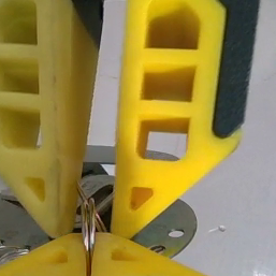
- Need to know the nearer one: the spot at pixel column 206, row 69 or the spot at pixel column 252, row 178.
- The spot at pixel column 206, row 69
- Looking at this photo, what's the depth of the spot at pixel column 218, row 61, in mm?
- 85 mm
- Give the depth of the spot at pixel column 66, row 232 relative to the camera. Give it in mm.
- 104 mm
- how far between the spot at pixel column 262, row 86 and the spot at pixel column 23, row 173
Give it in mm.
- 225 mm
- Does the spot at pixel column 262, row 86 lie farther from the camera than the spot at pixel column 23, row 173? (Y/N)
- Y
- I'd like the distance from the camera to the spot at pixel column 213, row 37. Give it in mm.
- 84 mm
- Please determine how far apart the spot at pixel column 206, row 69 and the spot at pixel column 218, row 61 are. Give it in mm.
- 3 mm
